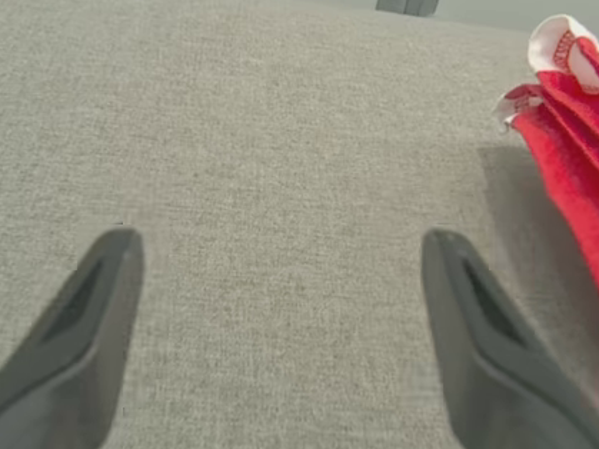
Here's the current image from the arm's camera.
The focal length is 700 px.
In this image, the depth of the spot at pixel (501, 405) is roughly 8.1 centimetres.
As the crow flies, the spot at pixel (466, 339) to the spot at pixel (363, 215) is 16.9 centimetres.
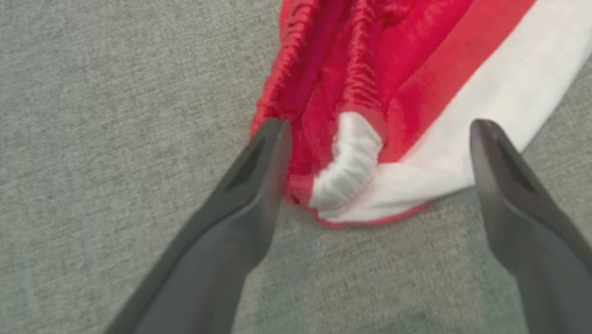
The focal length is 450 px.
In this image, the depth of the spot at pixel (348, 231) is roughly 12.1 centimetres.
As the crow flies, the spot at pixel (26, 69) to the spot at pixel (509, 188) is 15.2 centimetres.
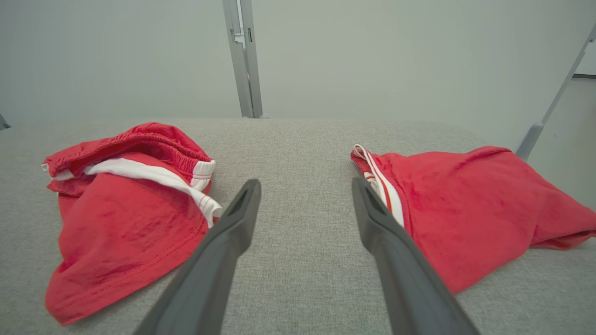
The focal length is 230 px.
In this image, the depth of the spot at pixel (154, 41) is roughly 66.7 centimetres.
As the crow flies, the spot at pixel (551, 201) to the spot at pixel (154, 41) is 90.6 centimetres.
